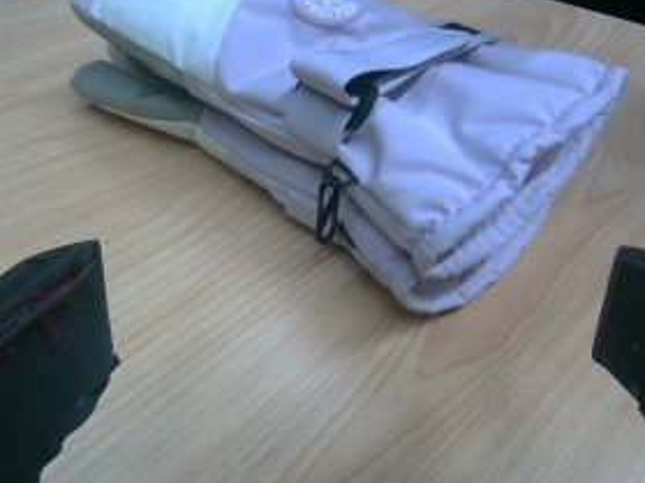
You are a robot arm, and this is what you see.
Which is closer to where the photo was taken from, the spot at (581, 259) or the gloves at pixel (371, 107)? the gloves at pixel (371, 107)
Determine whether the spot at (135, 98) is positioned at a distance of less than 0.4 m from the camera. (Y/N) Y
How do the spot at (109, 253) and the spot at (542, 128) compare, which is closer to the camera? the spot at (542, 128)
